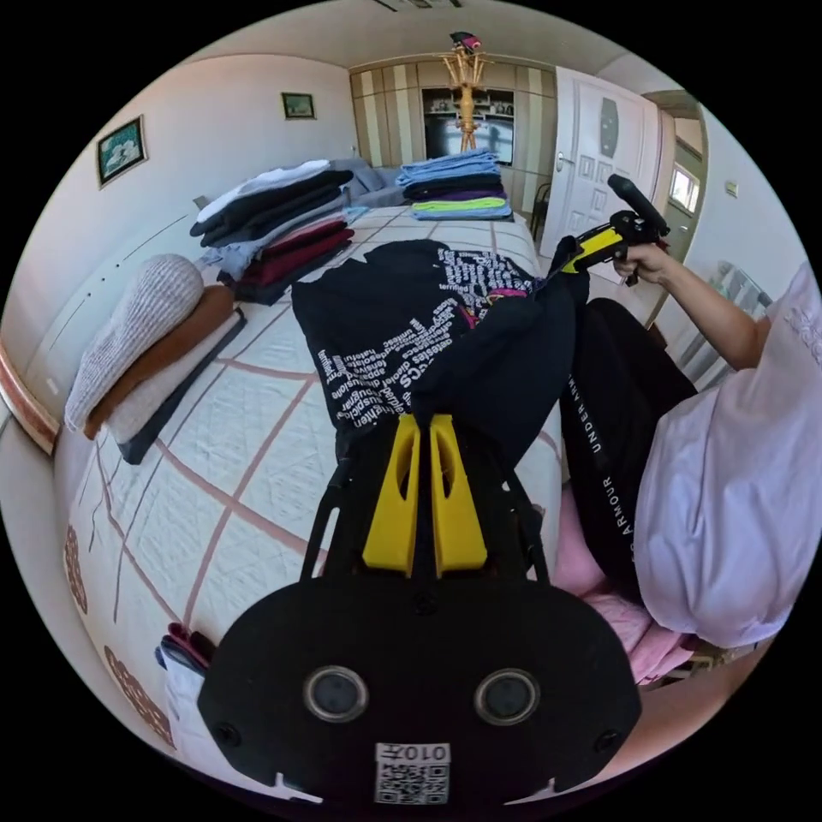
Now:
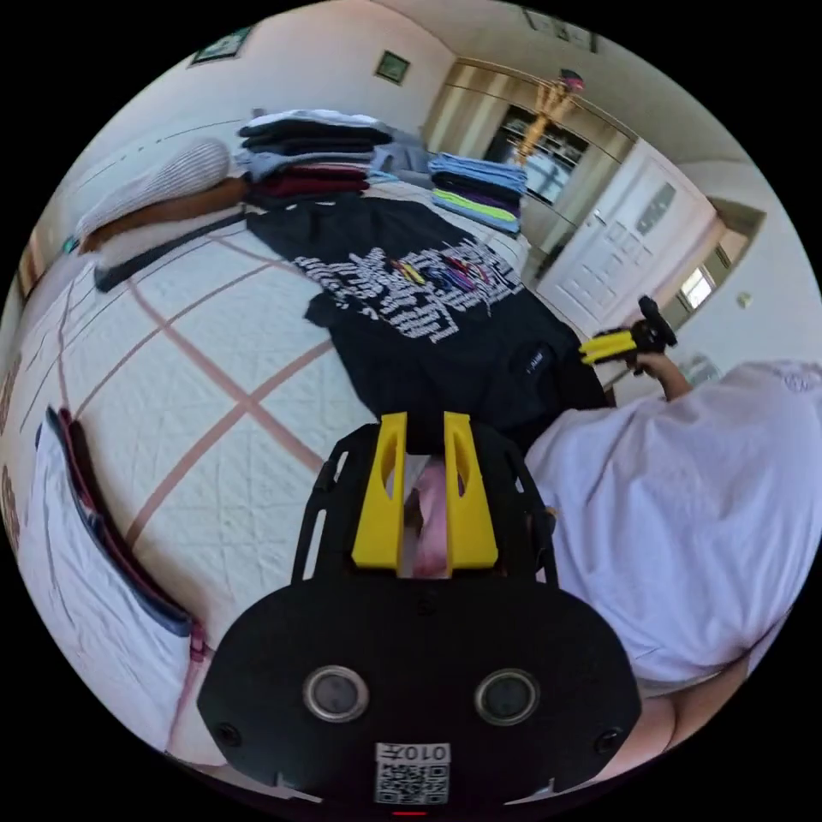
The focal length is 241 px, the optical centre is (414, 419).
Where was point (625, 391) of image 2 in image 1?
[669, 324]
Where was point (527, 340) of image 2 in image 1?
[597, 347]
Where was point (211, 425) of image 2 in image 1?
hidden
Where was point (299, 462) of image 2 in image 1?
hidden
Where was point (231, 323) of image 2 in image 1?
[313, 484]
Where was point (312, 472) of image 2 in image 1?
hidden
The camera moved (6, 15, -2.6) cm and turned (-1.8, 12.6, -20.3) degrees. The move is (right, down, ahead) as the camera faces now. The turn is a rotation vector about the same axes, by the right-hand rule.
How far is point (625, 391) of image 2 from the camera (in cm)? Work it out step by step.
In image 1: (669, 324)
Lens distortion: too large to triangulate
Depth by eye: about 162.6 cm
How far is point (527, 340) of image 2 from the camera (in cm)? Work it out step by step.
In image 1: (597, 347)
Lens distortion: too large to triangulate
Depth by eye: about 52.4 cm
